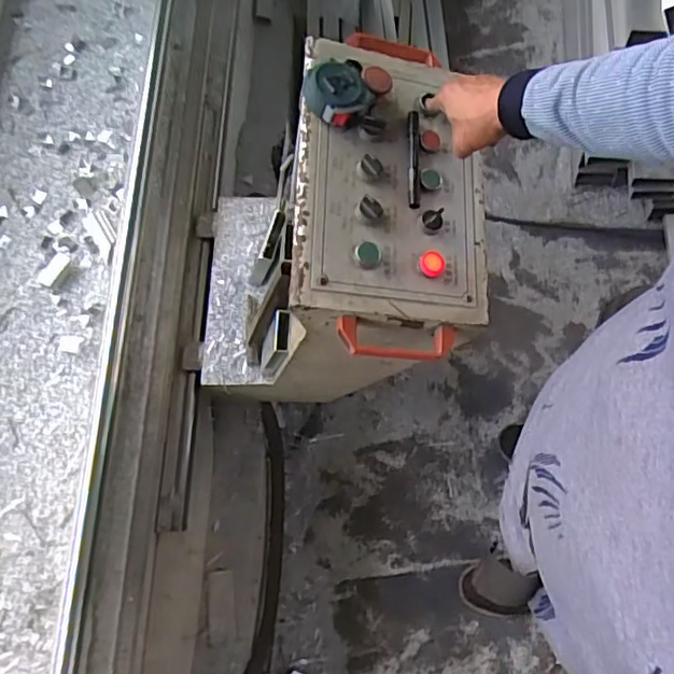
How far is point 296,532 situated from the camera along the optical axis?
1.389 meters

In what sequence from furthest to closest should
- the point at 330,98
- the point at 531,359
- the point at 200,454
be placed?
the point at 531,359
the point at 200,454
the point at 330,98

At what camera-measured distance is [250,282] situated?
112.6cm

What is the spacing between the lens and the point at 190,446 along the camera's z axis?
1129 mm

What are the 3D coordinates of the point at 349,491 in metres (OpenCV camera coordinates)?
(0.035, 0.350, 1.414)

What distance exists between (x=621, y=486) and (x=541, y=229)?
1.369 meters

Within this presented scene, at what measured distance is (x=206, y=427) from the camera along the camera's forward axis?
1.287 meters

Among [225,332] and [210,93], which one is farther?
[210,93]

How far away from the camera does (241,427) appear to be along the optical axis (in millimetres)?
1303

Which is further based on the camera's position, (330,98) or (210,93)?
(210,93)

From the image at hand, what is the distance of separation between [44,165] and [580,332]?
4.049ft

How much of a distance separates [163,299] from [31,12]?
940mm

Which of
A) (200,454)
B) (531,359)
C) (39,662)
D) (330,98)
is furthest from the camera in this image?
(531,359)

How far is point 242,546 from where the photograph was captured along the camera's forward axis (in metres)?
1.259

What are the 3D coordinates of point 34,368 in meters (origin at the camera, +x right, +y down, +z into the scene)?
(-0.523, 0.055, 1.188)

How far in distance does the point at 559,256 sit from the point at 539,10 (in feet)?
3.224

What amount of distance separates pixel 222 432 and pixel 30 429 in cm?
32.8

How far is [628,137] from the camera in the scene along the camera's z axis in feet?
1.670

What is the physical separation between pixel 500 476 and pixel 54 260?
3.314 feet

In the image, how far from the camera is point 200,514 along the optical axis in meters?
1.237

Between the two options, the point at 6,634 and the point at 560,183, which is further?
the point at 560,183

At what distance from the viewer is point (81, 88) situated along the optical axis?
144.0cm

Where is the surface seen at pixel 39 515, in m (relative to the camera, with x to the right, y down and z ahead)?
(-0.470, 0.287, 1.088)
